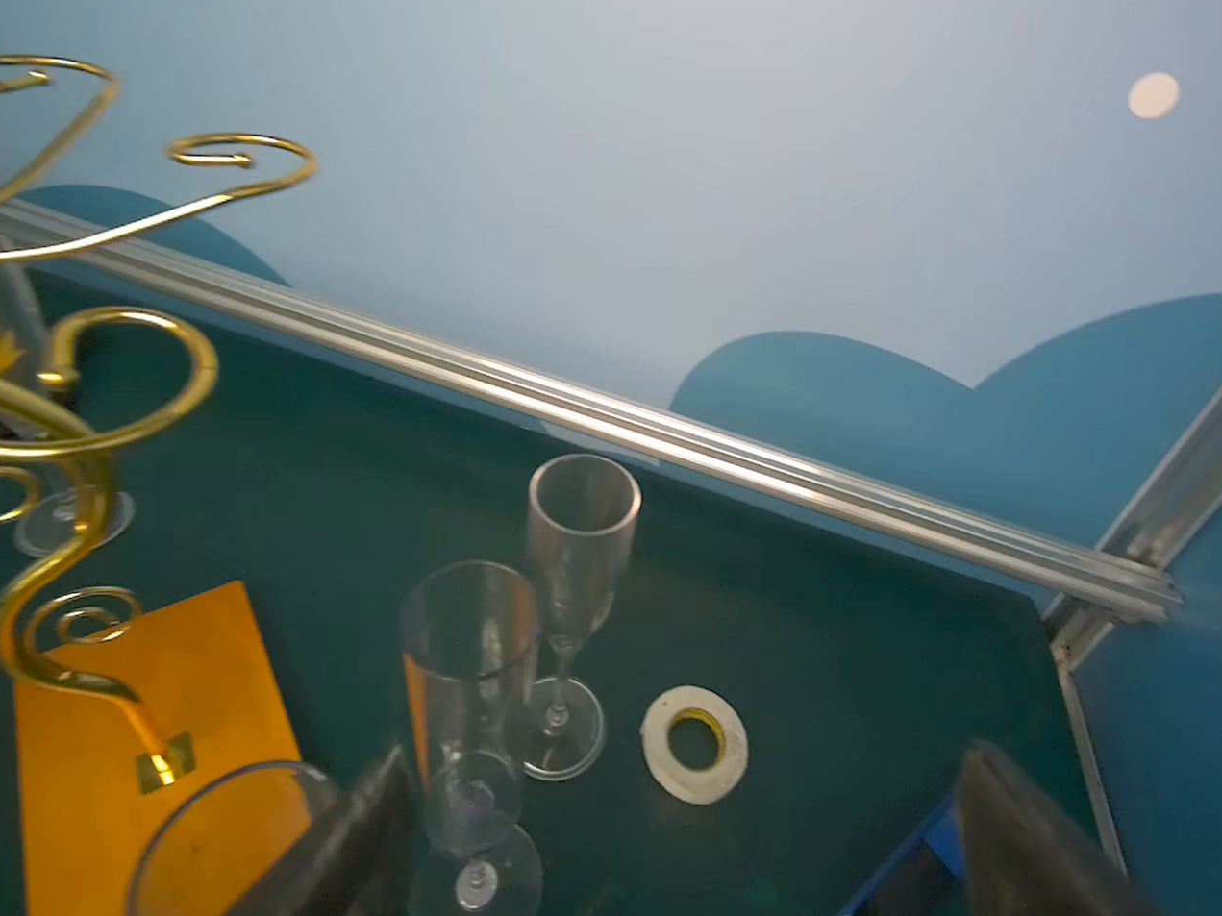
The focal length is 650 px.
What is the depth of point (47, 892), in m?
0.318
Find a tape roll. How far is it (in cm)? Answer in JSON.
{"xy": [698, 784], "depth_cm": 42.2}
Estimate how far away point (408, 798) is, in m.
0.094
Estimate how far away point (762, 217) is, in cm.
51.0
